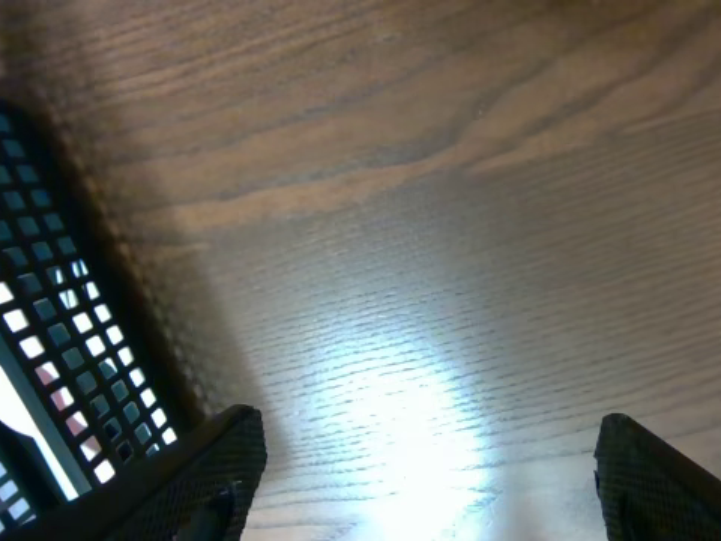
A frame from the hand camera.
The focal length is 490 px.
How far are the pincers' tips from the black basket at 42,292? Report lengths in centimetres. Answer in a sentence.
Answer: The straight-line distance between the gripper tips and the black basket at 42,292 is 20.8 centimeters.
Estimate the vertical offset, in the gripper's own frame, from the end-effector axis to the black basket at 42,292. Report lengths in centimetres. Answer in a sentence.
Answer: For the arm to point straight at the black basket at 42,292, its up/down shift in the end effector's frame is 2.7 centimeters down.
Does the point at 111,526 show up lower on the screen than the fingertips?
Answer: Yes.
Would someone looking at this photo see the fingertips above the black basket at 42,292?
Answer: No.
